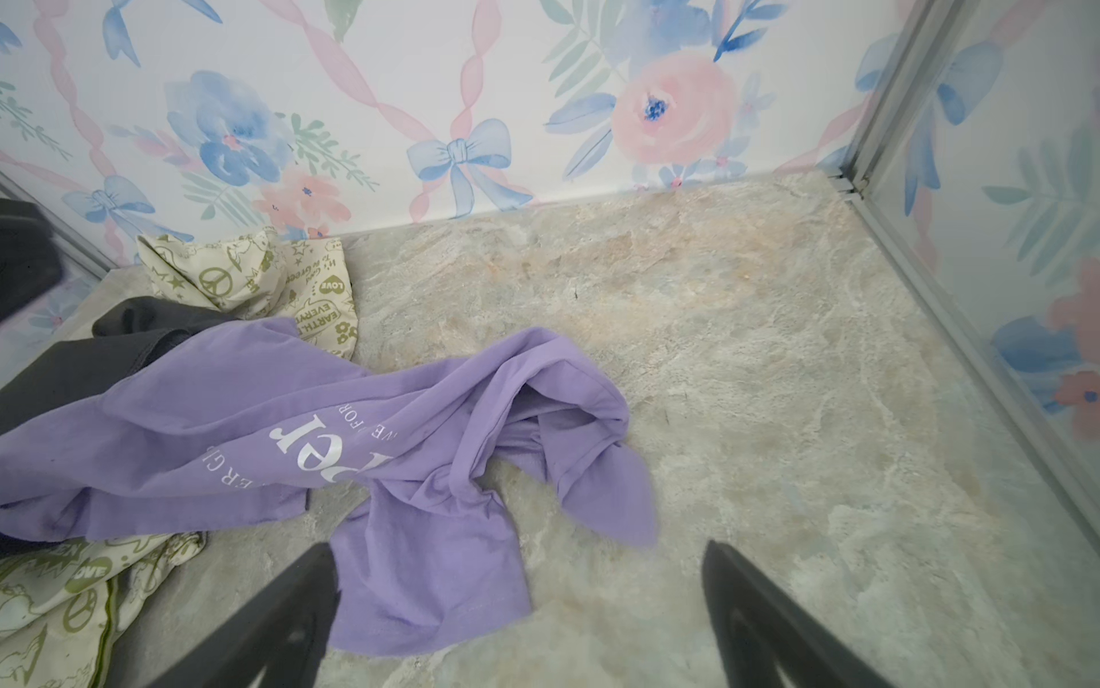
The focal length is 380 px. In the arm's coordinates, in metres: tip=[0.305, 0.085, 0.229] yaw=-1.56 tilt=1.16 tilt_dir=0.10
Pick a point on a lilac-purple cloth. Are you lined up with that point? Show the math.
Lilac-purple cloth: at (250, 419)
Where the gripper would land if lowered vertically: (578, 636)
Offset right in the picture: about -0.228 m
Offset up in the picture: about 0.123 m
Picture right, in the arm's axes = (cos(yaw), sin(yaw)) = (cos(-1.56), sin(-1.56)) = (0.011, -1.000)
Picture up, in the arm's axes = (-sin(yaw), cos(yaw)) = (1.000, 0.011)
Move = offset right * picture right + offset up * picture up = -0.228 * (0.011, -1.000) + 0.123 * (1.000, 0.011) = (0.120, 0.229) m
Goal = tip + move = (0.305, 0.085) + (0.120, 0.229) = (0.425, 0.314) m
Distance to move = sqrt(0.120^2 + 0.229^2) = 0.259 m
Lined up (within 0.02 m)? 0.259 >= 0.02, so no
